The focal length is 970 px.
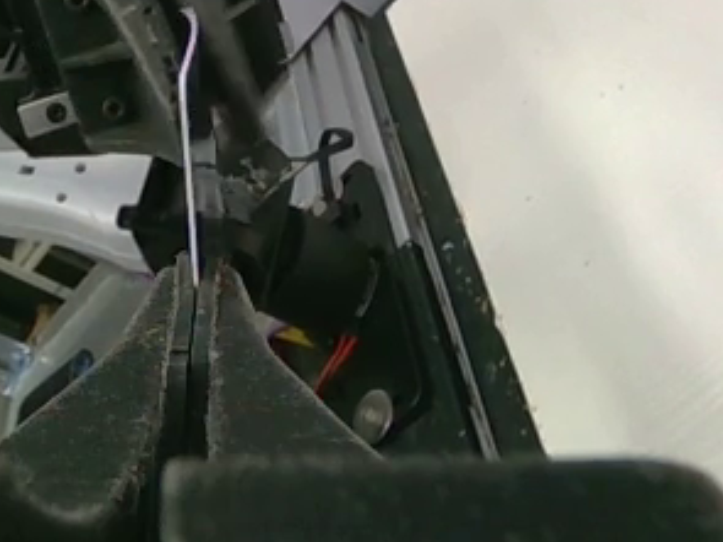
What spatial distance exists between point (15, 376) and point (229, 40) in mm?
903

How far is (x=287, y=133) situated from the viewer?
743mm

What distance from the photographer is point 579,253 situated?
0.453m

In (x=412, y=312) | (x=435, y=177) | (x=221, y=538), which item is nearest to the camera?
(x=221, y=538)

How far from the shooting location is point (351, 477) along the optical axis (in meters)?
0.035

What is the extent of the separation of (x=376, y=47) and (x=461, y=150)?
0.551ft

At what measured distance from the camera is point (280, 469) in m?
0.036

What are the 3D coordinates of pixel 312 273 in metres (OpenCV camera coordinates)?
(-0.027, 0.001, 0.526)

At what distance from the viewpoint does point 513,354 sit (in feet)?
1.510

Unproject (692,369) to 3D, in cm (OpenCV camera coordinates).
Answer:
(12.3, 3.6, 38.5)

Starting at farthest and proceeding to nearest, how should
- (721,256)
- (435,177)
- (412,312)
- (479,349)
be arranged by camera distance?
(435,177)
(412,312)
(479,349)
(721,256)

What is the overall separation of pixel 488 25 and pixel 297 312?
8.35 inches

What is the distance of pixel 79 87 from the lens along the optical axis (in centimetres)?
23.7

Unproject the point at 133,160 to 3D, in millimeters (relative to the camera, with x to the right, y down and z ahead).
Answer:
(-117, -56, 484)

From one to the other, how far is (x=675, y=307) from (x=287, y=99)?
0.440 m

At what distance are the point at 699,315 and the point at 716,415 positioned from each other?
0.041 meters

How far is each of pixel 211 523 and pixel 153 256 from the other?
1.511ft

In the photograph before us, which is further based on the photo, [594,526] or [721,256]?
[721,256]

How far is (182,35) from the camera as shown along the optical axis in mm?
199

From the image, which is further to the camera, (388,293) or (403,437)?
(388,293)

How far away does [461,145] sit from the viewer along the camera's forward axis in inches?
22.05

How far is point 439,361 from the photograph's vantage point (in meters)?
0.495

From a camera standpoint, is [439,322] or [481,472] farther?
[439,322]
